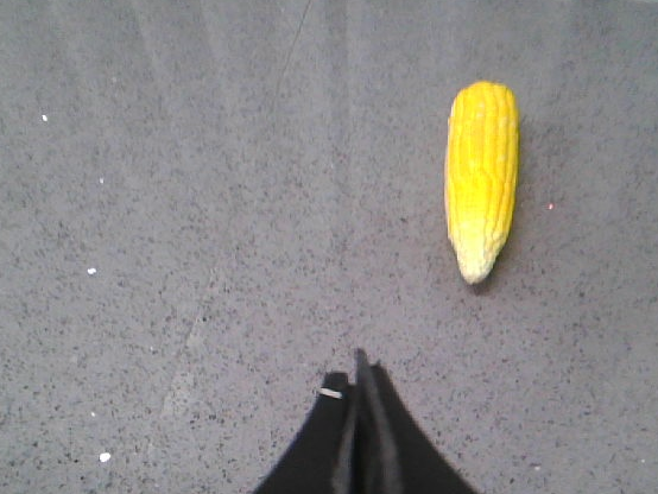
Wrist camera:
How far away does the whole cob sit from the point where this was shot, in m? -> It's 0.385 m away.
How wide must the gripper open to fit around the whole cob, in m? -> About 0.048 m across.
